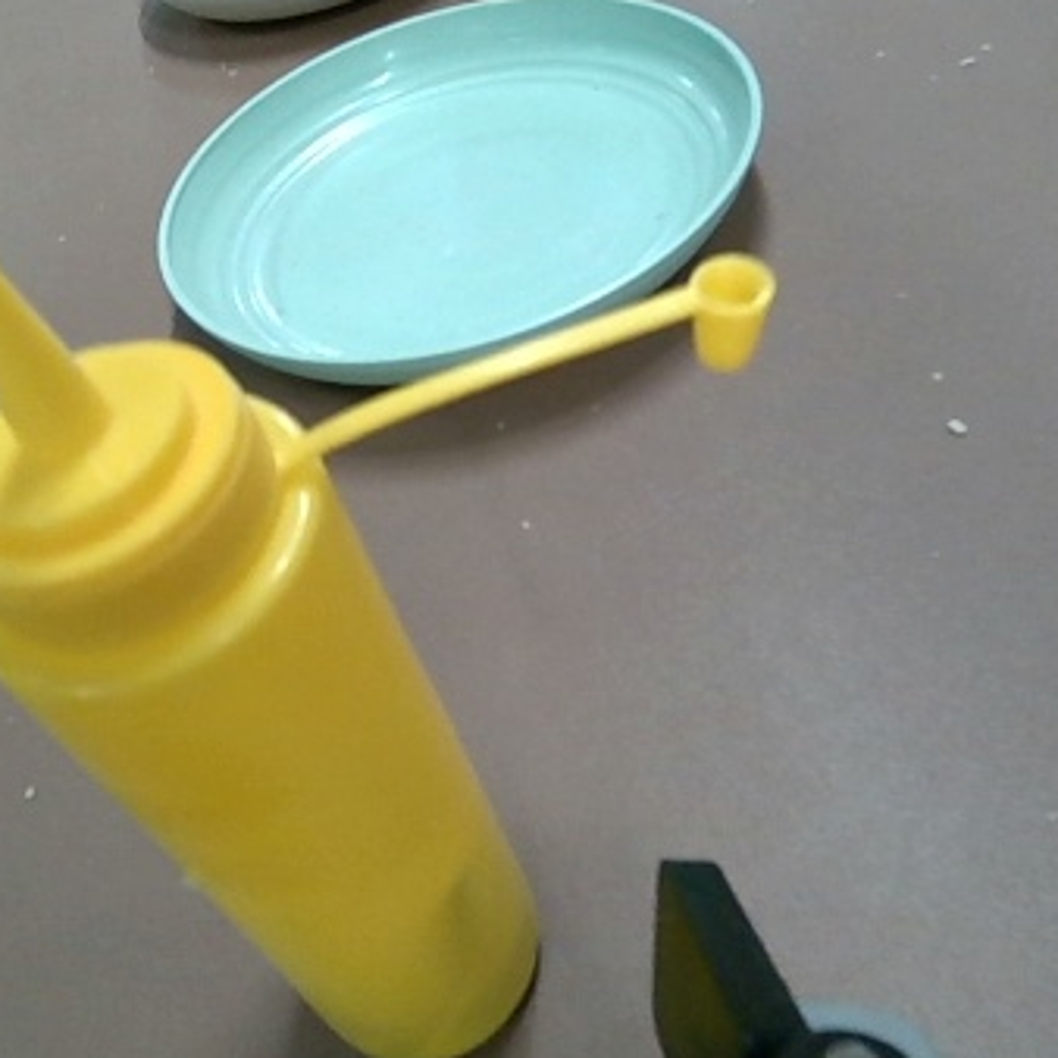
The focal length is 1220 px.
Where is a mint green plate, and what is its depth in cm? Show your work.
Position in the image: (483, 173)
Endpoints: (170, 285), (753, 75)
Size in the image = √((753 - 170)² + (285 - 75)²) = 620 px
Actual size ≈ 19.6 cm
Depth = focal length · actual size / size in the image = 1220 · 19.6 / 620 = 38.6 cm
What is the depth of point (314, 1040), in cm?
23.5
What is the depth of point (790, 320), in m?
0.335
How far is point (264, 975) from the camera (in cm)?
24.7
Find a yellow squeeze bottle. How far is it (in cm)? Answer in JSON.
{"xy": [176, 599], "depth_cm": 13.1}
